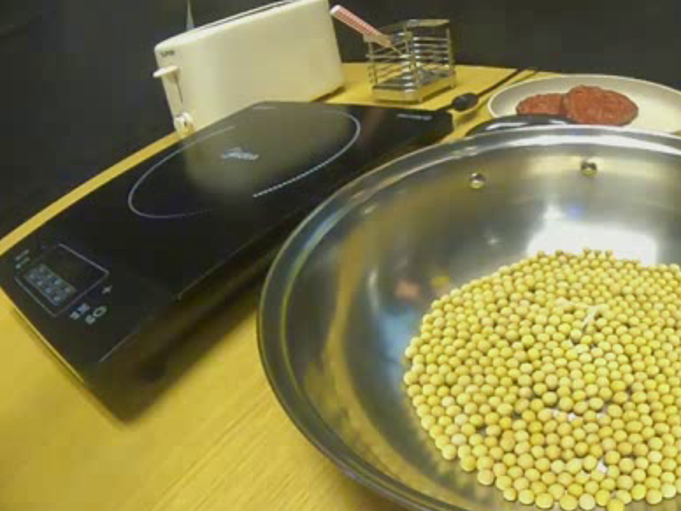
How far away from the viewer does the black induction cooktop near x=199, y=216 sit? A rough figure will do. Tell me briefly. Somewhere near 14 inches.
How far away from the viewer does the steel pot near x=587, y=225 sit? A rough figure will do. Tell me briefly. Somewhere near 12 inches.
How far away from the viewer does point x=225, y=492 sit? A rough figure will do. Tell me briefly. Somewhere near 9 inches.
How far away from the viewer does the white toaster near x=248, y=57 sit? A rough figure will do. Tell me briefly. Somewhere near 24 inches.
